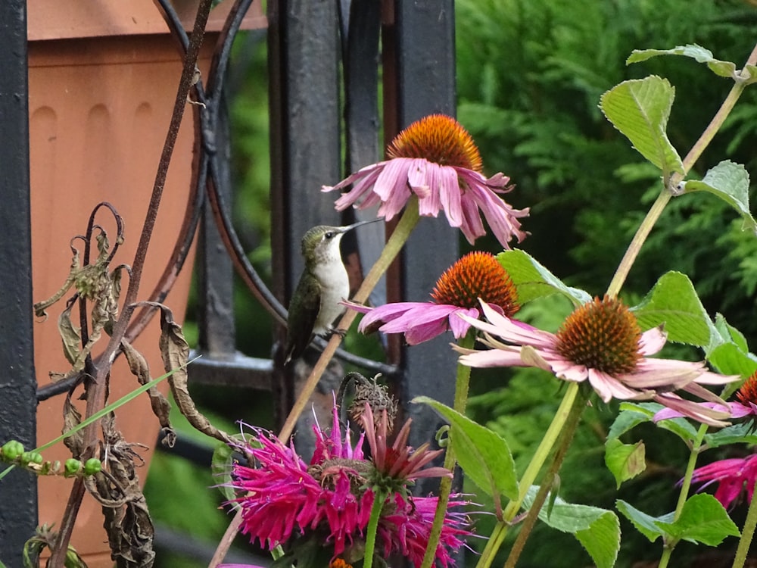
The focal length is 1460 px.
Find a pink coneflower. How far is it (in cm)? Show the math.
Pixel: (596, 355)
Endpoints: (462, 316), (736, 378)
Size in the image = √((736 - 462)² + (378 - 316)²) = 281 px
True size ≈ 9.9 cm
Depth = focal length · true size / size in the image = 1460 · 9.9 / 281 = 51.4 cm
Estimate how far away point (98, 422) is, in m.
0.59
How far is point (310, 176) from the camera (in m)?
0.81
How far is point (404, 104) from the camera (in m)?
0.81
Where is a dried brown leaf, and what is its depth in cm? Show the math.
Pixel: (179, 372)
Endpoints: (154, 301), (207, 435)
Size in the image = √((207 - 154)² + (435 - 301)²) = 144 px
True size ≈ 5.8 cm
Depth = focal length · true size / size in the image = 1460 · 5.8 / 144 = 58.8 cm
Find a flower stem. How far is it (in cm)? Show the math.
Pixel: (351, 313)
Endpoints: (278, 438), (417, 198)
Size in the image = √((417 - 278)² + (438 - 198)²) = 277 px
True size ≈ 11.8 cm
Depth = focal length · true size / size in the image = 1460 · 11.8 / 277 = 62.2 cm
